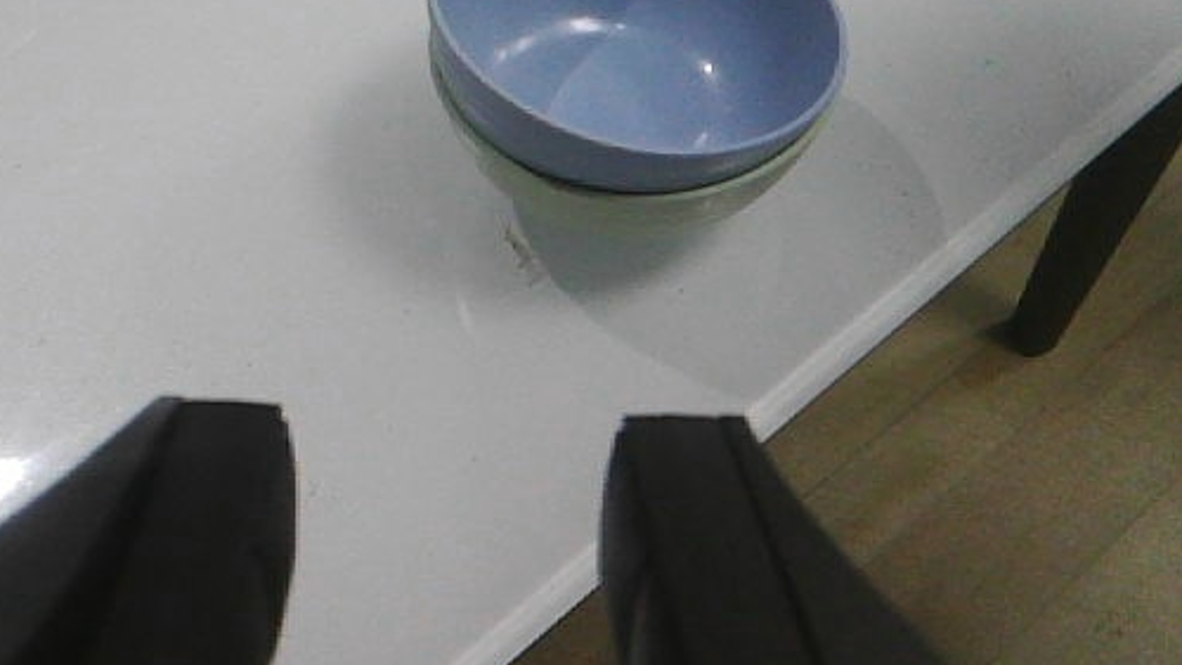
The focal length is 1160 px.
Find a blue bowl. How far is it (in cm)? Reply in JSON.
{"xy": [632, 36], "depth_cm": 42.9}
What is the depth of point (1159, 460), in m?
1.160
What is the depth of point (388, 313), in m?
0.386
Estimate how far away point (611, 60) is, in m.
0.425
